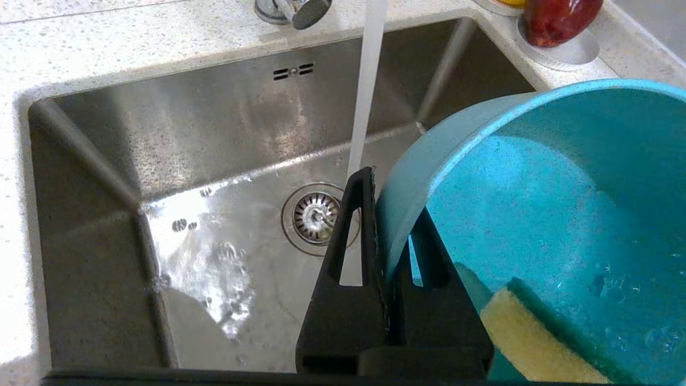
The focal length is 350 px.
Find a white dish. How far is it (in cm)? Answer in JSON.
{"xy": [568, 51], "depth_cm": 41.0}
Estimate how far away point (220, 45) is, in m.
0.357
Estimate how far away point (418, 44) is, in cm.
45.0
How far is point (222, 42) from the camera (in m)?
0.360
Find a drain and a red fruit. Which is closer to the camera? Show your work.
Drain: at (316, 217), depth ≈ 50.0 cm
Red fruit: at (557, 16), depth ≈ 38.3 cm
Compare the depths: 38.3 < 50.0
Answer: red fruit
